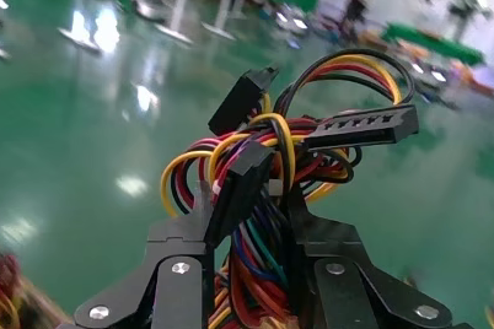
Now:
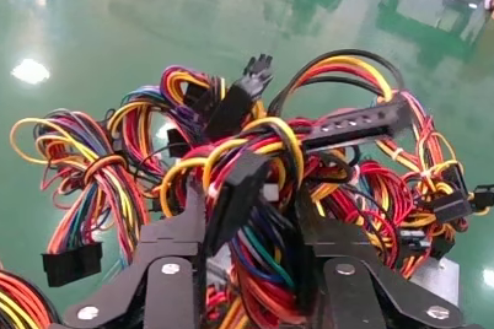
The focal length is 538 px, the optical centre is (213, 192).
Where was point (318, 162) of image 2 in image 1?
on the gripper
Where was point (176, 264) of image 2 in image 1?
on the gripper
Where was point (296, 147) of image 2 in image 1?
on the gripper
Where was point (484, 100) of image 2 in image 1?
out of view
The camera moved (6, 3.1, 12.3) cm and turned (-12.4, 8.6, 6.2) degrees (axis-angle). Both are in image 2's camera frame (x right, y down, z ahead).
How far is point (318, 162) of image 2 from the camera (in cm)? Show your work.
Same point in image 1: it moves with the camera, so can't triangulate
Depth by eye ~ 15.7 cm
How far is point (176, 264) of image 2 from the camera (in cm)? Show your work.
Same point in image 1: it moves with the camera, so can't triangulate
Depth by eye ~ 11.9 cm
